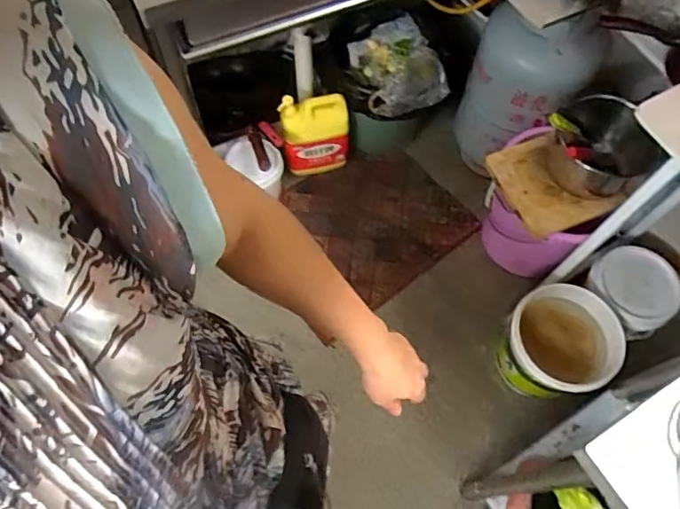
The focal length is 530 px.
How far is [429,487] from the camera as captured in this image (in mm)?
1295

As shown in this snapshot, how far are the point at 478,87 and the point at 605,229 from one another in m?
0.525

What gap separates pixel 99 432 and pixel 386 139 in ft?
5.385

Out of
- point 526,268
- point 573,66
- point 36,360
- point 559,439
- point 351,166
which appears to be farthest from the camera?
point 351,166

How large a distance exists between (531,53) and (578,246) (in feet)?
1.610

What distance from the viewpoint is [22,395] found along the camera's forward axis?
0.557ft

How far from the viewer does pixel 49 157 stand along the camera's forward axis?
16.4cm

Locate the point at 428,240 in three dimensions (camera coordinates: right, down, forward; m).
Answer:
(0.271, -0.042, 1.636)

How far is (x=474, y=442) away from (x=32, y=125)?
4.439ft

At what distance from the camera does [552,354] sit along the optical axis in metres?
1.381

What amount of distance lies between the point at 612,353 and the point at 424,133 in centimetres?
84.8

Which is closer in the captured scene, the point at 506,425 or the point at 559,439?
the point at 559,439

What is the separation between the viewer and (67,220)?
175 mm

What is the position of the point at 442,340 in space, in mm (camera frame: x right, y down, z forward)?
(292, 246, 1519)

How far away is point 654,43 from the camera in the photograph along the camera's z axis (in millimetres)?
1290

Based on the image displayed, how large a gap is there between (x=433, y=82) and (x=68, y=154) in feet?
4.505

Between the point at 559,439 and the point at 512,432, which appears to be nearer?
the point at 559,439

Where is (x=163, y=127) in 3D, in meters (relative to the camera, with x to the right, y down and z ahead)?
(-0.059, -0.043, 0.179)

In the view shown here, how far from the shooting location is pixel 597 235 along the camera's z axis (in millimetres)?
1217

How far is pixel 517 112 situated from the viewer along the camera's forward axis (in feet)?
4.727

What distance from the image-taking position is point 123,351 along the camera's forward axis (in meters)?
0.188

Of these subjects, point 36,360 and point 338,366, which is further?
point 338,366

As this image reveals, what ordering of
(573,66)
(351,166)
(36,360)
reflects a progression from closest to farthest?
(36,360) < (573,66) < (351,166)
